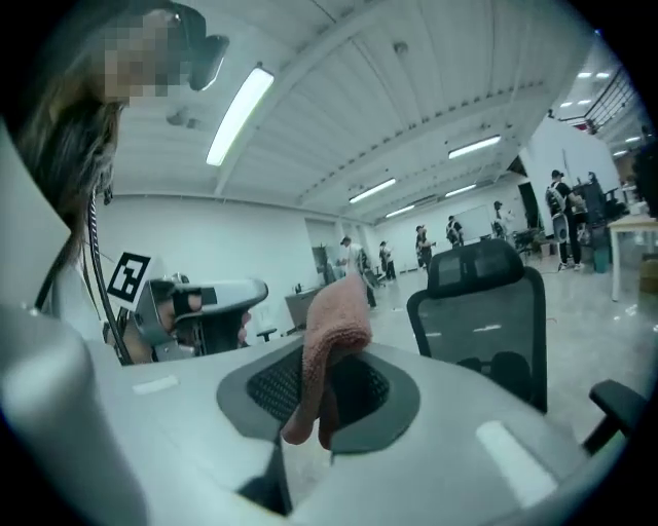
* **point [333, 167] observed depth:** 280.6 centimetres
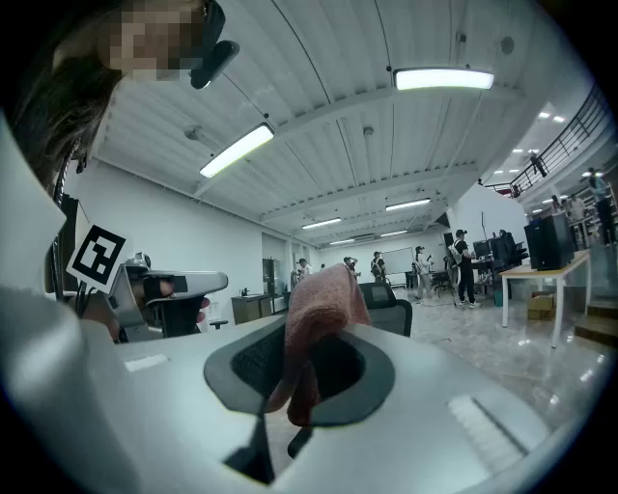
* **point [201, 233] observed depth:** 270.0 centimetres
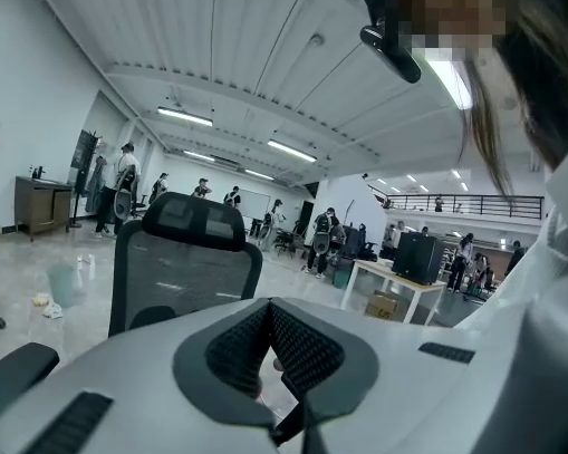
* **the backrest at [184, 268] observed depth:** 51.1 centimetres
